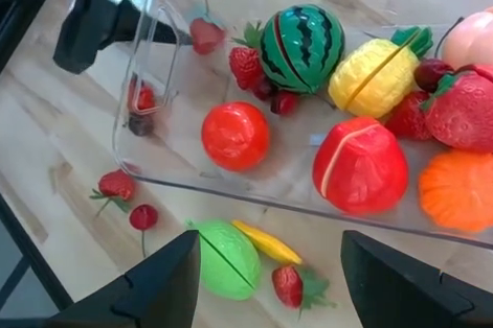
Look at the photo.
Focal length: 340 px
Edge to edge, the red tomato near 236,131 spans 5 centimeters.
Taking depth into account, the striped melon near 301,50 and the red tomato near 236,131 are 7 centimeters apart.
